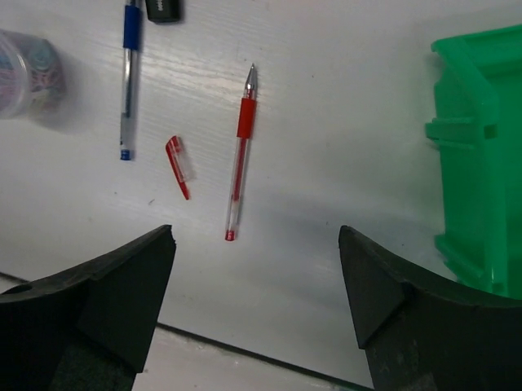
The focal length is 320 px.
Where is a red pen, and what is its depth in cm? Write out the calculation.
Pixel: (247, 113)
Endpoints: (229, 241), (254, 65)
Apparent span = √((254 - 229)² + (241 - 65)²) = 178 px
Actual span ≈ 13.8 cm
Distance = focal length × actual span / apparent span = 320 × 13.8 / 178 = 24.8 cm
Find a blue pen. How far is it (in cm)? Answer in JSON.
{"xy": [133, 12], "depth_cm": 22.9}
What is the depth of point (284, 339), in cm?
28.2
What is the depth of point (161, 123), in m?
0.250
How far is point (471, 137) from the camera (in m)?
0.172
